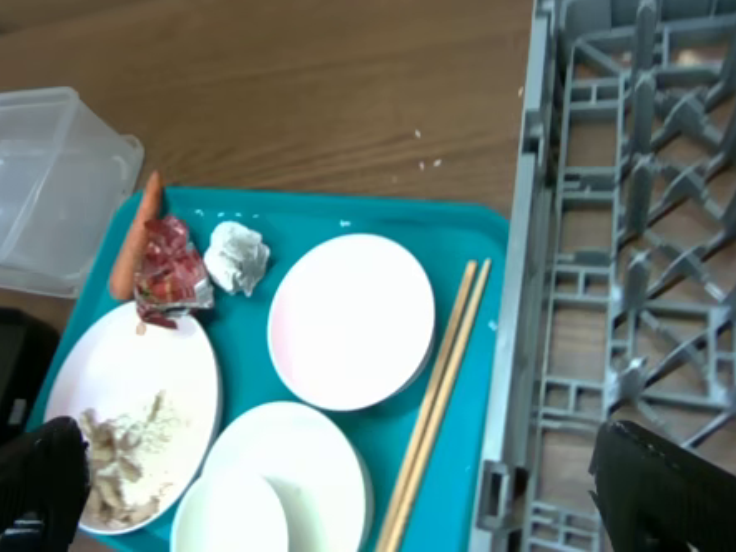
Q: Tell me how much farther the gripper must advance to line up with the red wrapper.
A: roughly 13.4 inches
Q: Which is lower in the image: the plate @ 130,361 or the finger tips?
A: the finger tips
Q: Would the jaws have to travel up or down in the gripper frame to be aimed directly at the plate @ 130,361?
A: down
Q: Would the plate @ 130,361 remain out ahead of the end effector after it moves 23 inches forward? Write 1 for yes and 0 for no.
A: 0
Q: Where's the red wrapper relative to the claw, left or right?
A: left
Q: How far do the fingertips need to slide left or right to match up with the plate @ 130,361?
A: left by 7.6 inches
